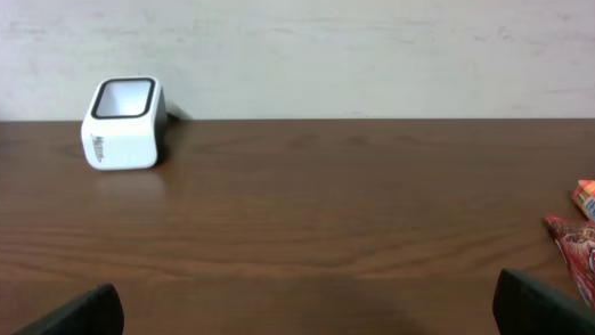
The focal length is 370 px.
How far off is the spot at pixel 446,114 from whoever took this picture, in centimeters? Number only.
62
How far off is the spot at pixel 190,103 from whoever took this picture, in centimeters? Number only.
61
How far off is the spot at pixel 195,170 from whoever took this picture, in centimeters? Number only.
48
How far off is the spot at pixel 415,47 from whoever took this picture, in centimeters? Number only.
56
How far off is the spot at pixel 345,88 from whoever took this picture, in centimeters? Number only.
59
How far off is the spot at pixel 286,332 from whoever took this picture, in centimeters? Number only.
28
